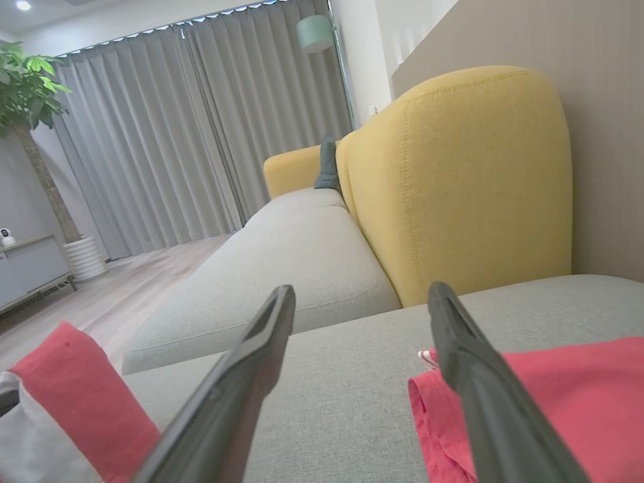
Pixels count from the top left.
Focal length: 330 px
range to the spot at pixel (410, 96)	53.7 cm
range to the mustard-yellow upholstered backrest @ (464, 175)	50.1 cm
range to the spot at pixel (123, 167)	373.4 cm
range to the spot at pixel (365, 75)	237.7 cm
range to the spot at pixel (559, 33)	52.0 cm
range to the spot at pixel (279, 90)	361.1 cm
